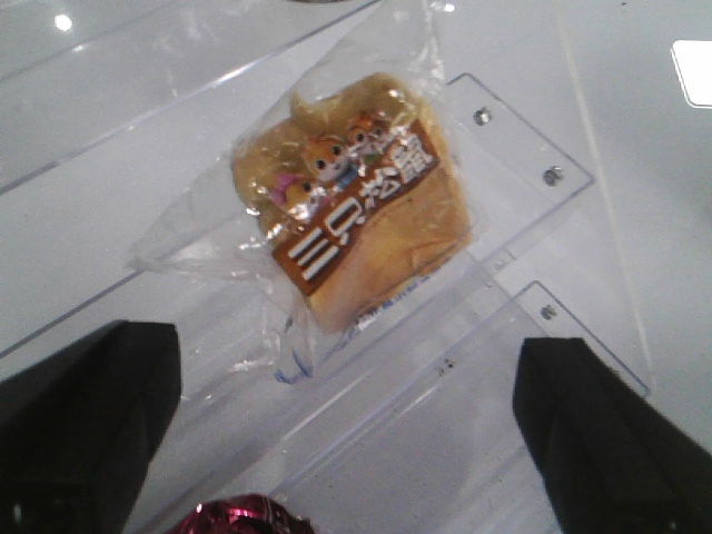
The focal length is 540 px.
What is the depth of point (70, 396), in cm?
8.2
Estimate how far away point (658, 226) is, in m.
0.367
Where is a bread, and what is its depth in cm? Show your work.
Position in the image: (349, 186)
Edges: (269, 243), (441, 133)
Size in the image = √((441 - 269)² + (243 - 133)²) = 204 px
Real size ≈ 6.8 cm
Distance = focal length × real size / size in the image = 540 × 6.8 / 204 = 18.0 cm
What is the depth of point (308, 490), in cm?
28.5
